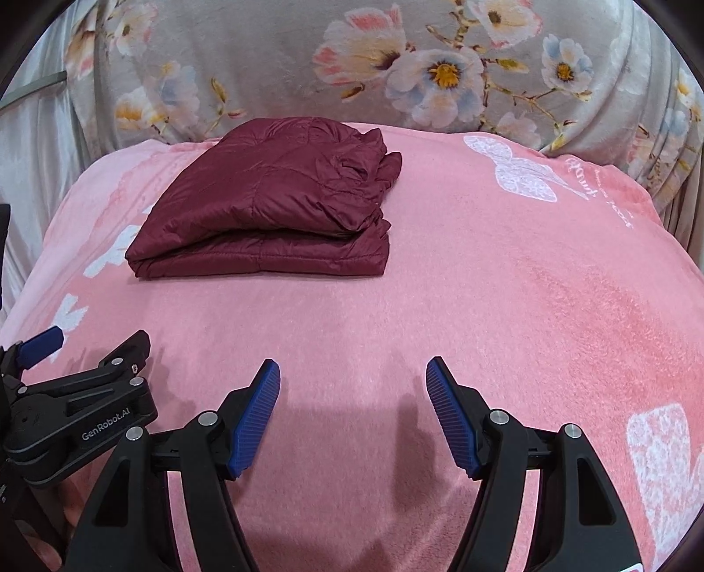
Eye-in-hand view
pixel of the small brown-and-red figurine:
No small brown-and-red figurine in this image.
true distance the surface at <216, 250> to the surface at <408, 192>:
8.7 in.
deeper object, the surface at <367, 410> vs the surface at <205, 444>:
The surface at <367, 410>.
